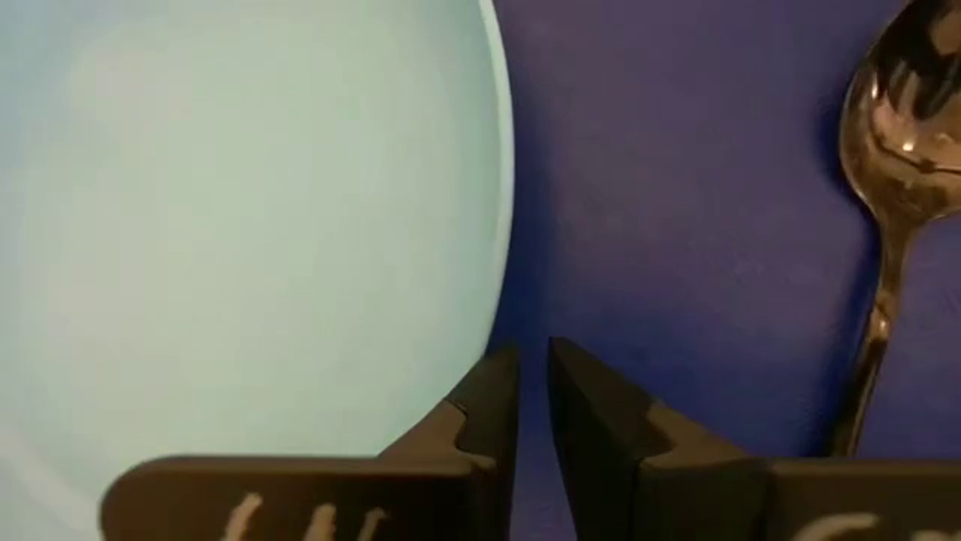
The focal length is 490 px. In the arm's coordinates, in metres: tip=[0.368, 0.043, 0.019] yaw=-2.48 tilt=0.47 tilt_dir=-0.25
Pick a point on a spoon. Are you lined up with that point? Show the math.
Spoon: pixel (903, 104)
Where the gripper would land: (547, 343)
Error right in the image ≈ 0.078 m
Error up in the image ≈ 0.057 m
Image right, in the arm's axes = (cos(yaw), sin(yaw)) = (cos(-2.48), sin(-2.48)) = (-0.789, -0.614)
Image up, in the arm's axes = (-sin(yaw), cos(yaw)) = (0.614, -0.789)
Move = error right * image right + error up * image up = 0.078 * (-0.789, -0.614) + 0.057 * (0.614, -0.789) = (-0.027, -0.093) m
New position = tip + move = (0.368, 0.043) + (-0.027, -0.093) = (0.341, -0.050) m
Distance to move = sqrt((-0.027)^2 + (-0.093)^2) = 0.097 m
Lined up (within 0.02 m)? 0.097 >= 0.02, so no
